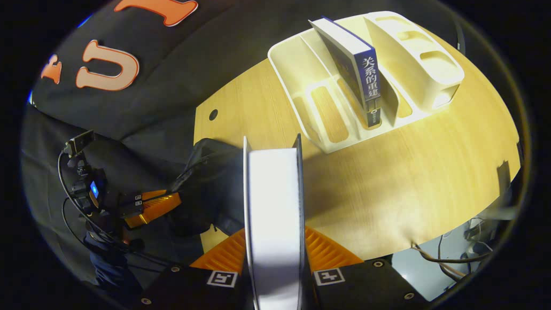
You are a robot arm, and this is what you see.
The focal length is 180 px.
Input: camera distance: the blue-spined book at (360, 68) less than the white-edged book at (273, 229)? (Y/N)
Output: N.
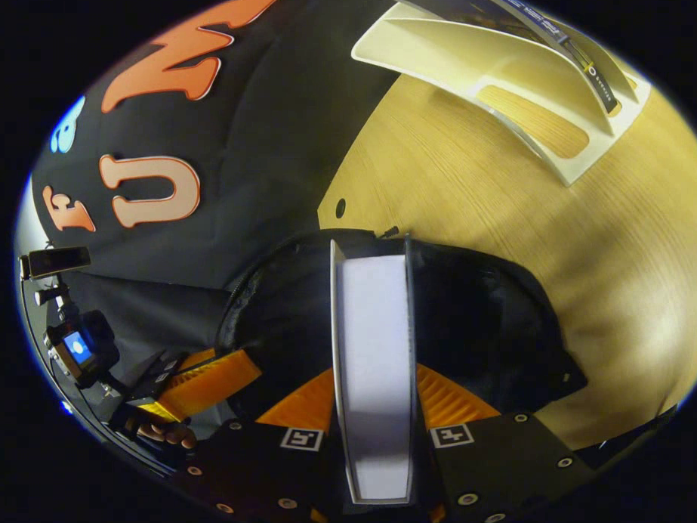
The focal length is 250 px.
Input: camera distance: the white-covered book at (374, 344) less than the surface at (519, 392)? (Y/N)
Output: Y.
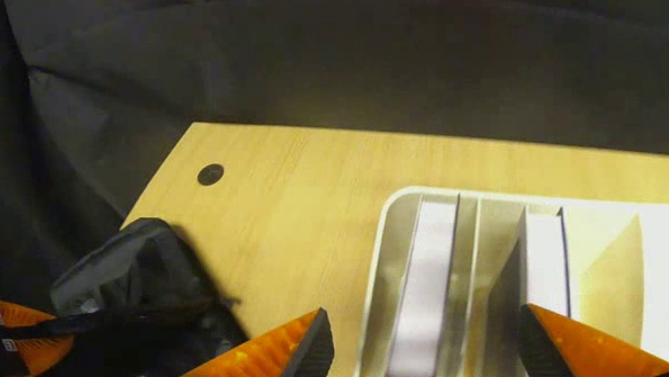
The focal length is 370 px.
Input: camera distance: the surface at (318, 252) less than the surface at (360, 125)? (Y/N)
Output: Y.
